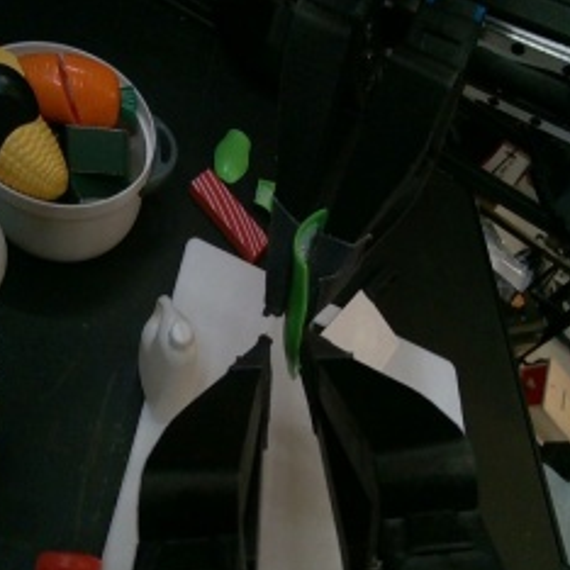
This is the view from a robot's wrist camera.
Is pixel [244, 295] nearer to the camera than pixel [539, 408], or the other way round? Pixel [244, 295].
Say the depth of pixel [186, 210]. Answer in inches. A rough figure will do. 13 in.
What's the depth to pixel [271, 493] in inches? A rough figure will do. 10 in.
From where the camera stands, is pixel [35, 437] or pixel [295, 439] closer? Pixel [35, 437].
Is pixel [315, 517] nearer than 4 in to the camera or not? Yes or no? No.
